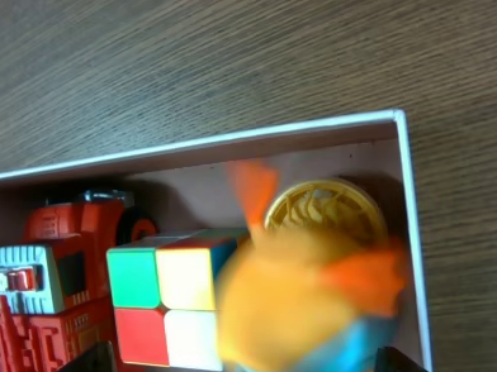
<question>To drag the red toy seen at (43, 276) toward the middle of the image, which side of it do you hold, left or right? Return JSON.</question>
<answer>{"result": "right"}</answer>
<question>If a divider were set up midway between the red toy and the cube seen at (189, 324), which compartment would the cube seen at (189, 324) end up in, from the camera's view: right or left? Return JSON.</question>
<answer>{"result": "right"}</answer>
